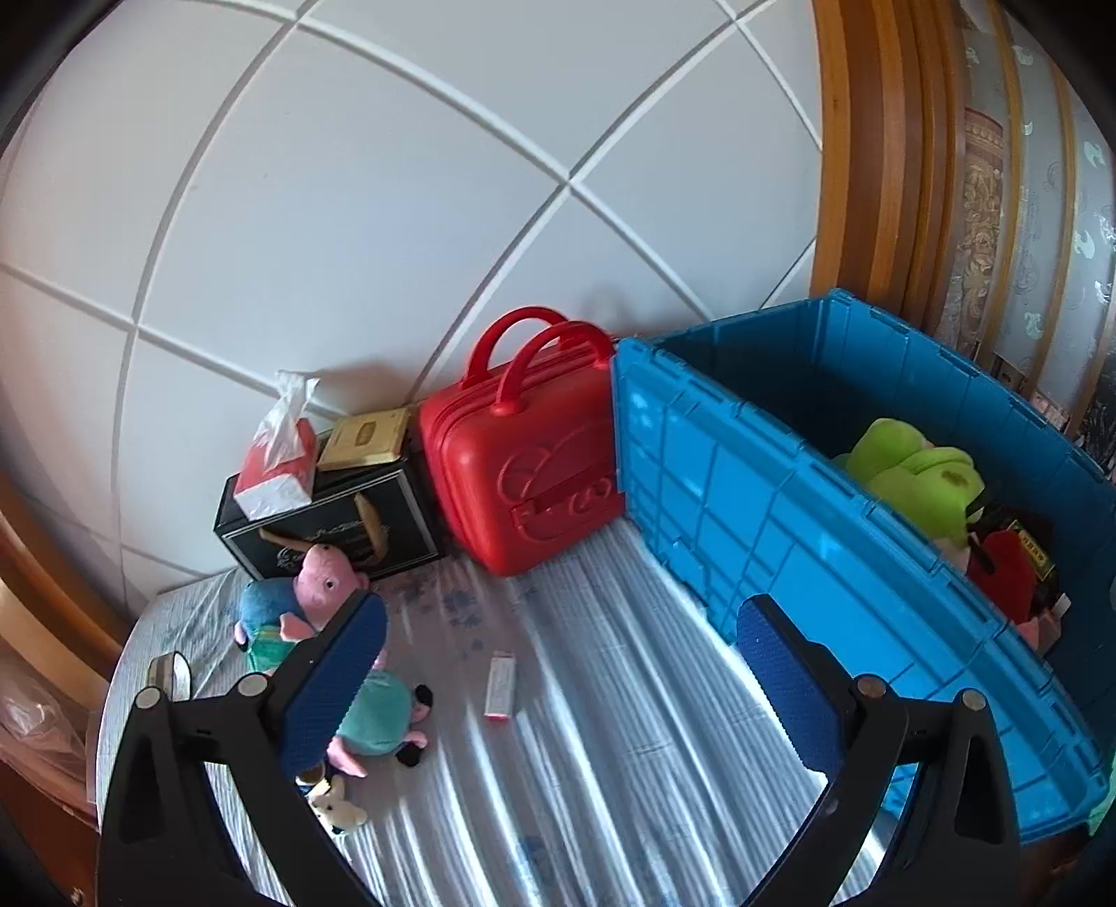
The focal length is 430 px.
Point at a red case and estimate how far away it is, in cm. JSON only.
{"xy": [522, 460], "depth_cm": 43.0}
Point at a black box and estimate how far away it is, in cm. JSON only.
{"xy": [328, 525], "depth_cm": 47.0}
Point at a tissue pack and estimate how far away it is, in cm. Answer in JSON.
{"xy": [279, 460], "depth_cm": 39.5}
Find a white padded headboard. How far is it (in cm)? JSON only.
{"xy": [420, 208], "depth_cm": 41.3}
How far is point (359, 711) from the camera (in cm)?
34.3
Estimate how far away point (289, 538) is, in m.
0.457
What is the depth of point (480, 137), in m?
0.380
